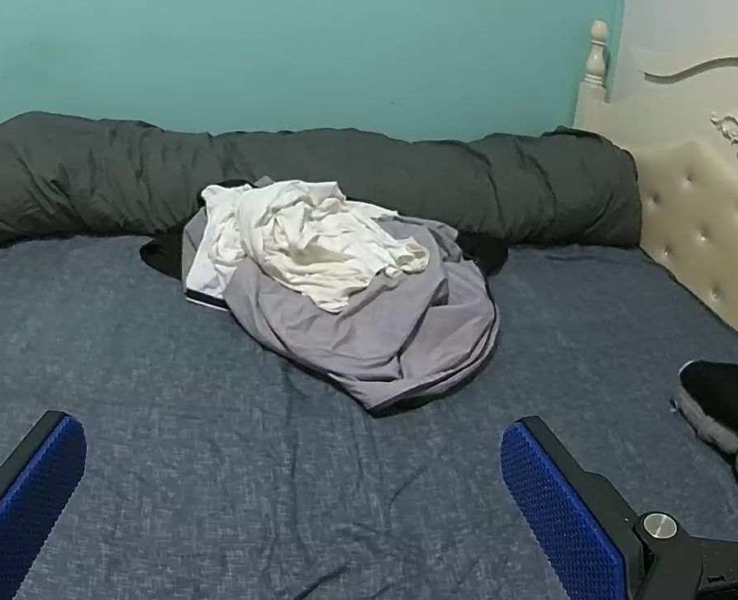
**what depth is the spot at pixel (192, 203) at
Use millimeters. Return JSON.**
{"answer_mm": 969}

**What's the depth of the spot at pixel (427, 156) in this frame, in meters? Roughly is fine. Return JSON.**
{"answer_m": 1.16}

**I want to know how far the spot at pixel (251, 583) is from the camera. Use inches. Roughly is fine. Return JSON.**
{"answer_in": 18}

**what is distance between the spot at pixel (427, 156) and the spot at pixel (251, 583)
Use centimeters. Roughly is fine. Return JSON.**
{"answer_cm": 99}

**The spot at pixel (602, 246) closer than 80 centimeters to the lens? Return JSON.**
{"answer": false}

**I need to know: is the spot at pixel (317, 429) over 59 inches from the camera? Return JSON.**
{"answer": false}

